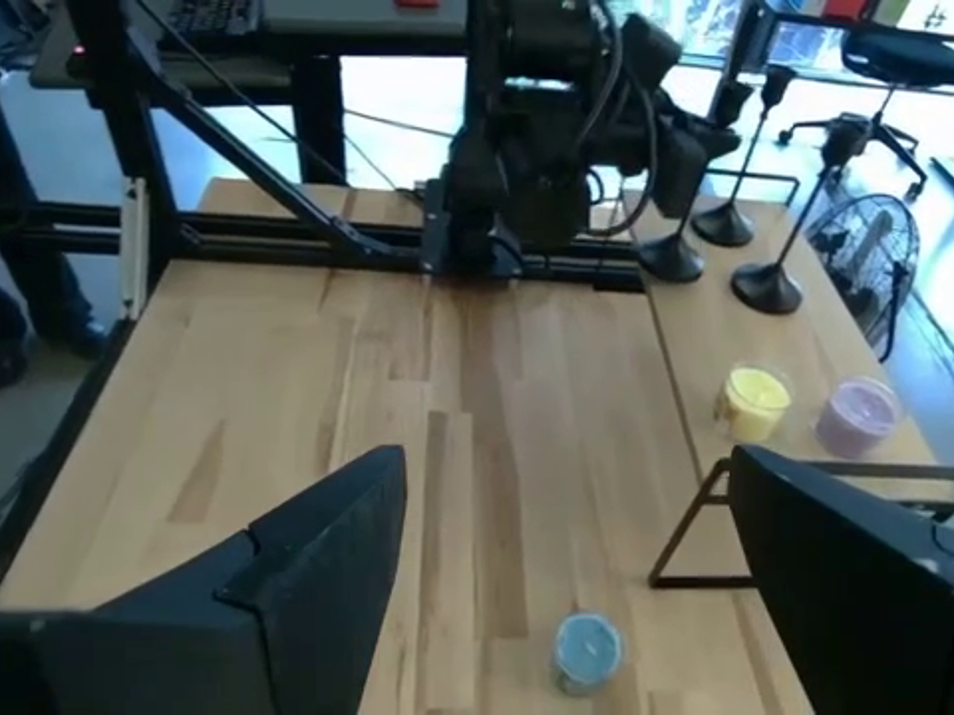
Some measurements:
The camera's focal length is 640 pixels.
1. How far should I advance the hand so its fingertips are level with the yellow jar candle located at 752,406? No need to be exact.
Around 335 mm.
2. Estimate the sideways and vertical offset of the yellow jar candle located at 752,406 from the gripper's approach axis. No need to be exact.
Right 160 mm; down 143 mm.
